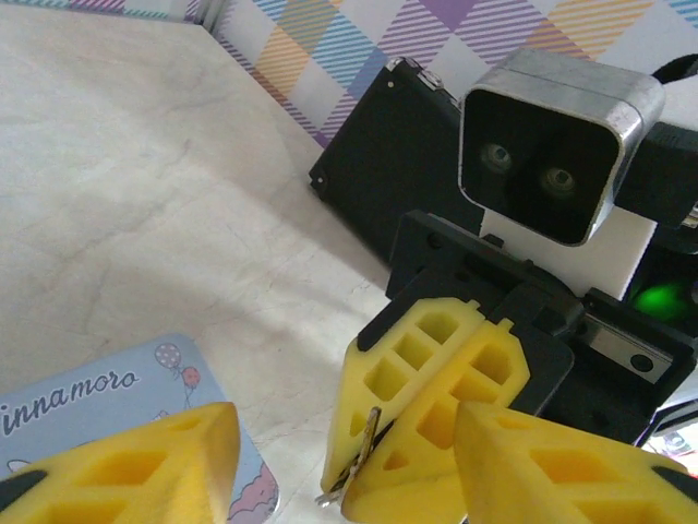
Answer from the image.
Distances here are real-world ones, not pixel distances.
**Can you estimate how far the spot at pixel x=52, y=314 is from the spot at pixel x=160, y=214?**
15.1cm

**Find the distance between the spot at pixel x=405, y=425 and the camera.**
10.1cm

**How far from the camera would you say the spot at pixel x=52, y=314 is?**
32.0cm

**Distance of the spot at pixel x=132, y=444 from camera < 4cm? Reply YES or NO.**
NO

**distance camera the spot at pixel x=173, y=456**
6.7cm

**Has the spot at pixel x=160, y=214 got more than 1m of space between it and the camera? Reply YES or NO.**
NO

